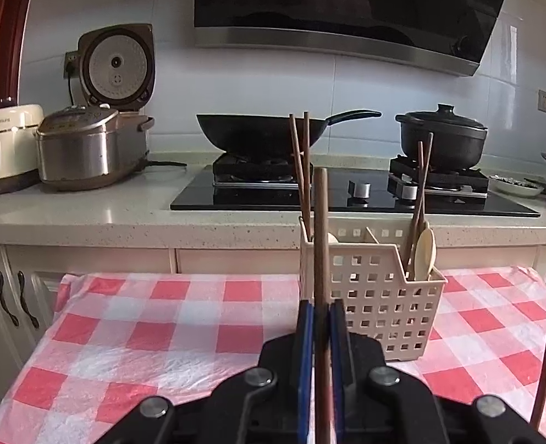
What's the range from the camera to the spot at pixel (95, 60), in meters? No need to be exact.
0.84
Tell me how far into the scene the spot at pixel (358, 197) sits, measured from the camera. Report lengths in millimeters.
651
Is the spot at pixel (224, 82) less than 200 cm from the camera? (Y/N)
Y
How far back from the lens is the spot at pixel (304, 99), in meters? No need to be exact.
1.02
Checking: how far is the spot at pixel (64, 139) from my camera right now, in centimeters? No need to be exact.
64
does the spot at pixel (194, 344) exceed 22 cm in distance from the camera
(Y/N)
Y
